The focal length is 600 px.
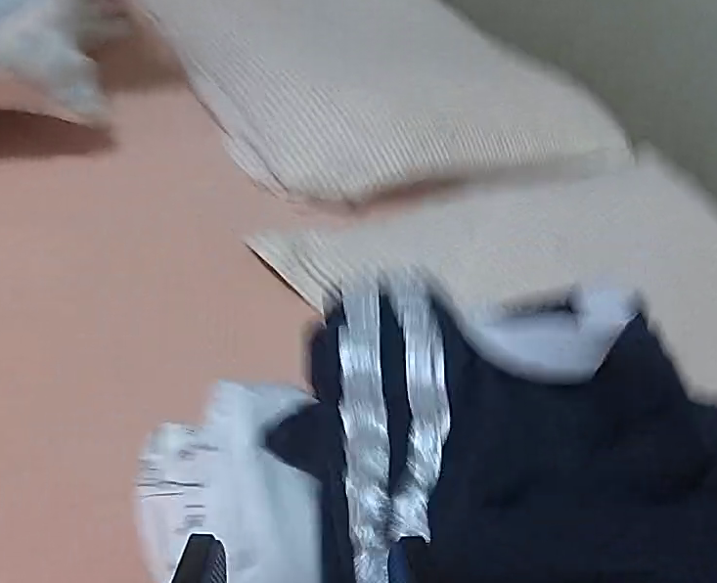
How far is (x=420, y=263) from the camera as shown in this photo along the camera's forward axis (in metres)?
0.427

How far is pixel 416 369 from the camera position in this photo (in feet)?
0.505

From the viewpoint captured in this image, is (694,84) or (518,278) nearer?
(518,278)

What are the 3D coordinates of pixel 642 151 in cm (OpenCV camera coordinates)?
(31.7, -16.6, 62.0)

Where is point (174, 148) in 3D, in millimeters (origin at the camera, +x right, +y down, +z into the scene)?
(-154, -126, 496)

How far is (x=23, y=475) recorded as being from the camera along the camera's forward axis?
25.7cm

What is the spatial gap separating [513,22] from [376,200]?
0.437 m

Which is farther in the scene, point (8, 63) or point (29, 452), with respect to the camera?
point (8, 63)

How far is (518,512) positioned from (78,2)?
1.790ft

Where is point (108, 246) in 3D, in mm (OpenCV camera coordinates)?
(-169, -35, 391)

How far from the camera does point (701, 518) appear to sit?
0.523ft

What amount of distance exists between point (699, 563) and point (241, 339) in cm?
28.1

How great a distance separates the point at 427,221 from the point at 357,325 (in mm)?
310

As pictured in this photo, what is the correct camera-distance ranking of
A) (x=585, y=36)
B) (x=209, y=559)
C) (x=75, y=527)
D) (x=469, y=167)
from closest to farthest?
(x=209, y=559) < (x=75, y=527) < (x=469, y=167) < (x=585, y=36)

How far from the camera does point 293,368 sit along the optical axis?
359mm

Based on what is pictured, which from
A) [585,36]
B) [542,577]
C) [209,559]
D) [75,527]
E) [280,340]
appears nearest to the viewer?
[209,559]

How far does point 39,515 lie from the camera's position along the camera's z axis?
0.245m

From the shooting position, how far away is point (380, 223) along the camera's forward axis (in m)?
0.455

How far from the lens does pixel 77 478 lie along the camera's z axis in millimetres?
265

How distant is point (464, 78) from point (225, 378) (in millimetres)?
452

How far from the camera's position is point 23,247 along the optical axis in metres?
0.368

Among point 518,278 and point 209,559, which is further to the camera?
point 518,278

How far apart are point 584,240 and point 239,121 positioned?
30.6cm
